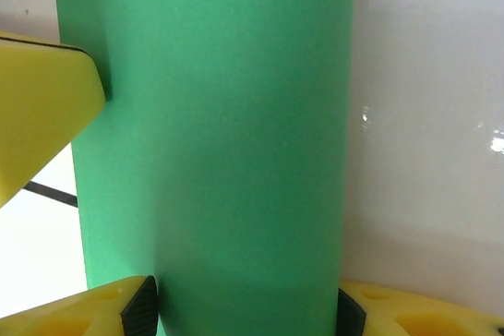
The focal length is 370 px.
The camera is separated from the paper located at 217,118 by 6.7 centimetres.
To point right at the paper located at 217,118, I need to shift 0.5 centimetres left and 4.9 centimetres up.
